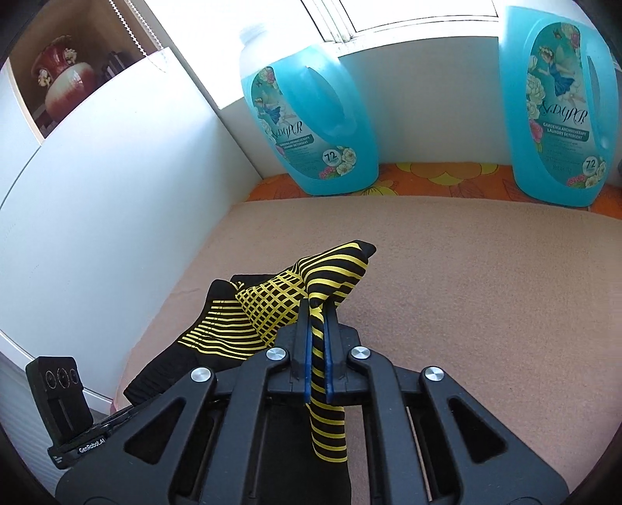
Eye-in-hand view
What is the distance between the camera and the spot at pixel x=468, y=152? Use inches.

10.5 in

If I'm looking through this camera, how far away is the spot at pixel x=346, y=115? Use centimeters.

27.5 cm

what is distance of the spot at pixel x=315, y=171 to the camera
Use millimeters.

341 mm

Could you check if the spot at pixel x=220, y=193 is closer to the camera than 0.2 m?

nope

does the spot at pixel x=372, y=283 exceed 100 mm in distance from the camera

yep

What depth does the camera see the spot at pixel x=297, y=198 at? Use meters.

0.412 m

